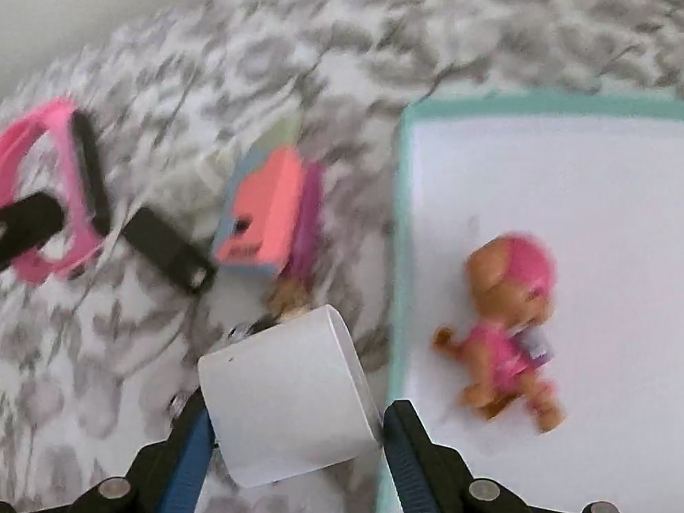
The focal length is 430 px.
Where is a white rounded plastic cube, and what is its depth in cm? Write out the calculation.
Pixel: (287, 396)
Edges: (265, 331), (313, 471)
Size in the image = √((313 − 265)² + (471 − 331)²) = 148 px
Physical size ≈ 4.0 cm
Distance from the camera = focal length × physical size / size in the image = 430 × 4.0 / 148 = 11.6 cm
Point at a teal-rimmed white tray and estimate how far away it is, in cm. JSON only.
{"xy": [597, 113], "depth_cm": 17.5}
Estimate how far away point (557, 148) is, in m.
0.195
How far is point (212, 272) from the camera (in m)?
0.251
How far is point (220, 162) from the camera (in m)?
0.230
